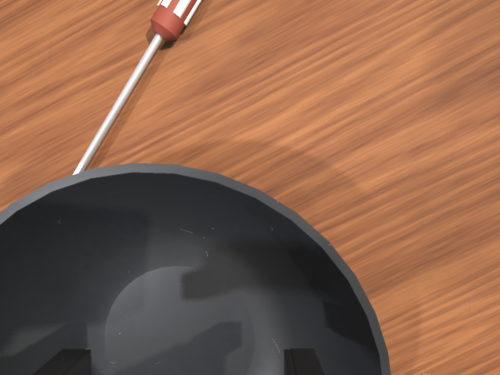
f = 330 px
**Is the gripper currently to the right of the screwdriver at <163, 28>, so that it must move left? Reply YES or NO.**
YES

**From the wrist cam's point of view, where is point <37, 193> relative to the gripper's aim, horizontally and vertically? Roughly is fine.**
left: 2 inches and up: 2 inches

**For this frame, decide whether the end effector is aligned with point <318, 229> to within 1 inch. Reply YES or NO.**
NO

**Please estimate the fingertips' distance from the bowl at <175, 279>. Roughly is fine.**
approx. 2 inches

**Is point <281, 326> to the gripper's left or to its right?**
right

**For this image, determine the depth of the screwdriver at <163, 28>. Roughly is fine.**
approx. 5 inches

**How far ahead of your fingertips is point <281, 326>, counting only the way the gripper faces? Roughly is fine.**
approx. 2 inches

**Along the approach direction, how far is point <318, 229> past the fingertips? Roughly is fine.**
approx. 2 inches

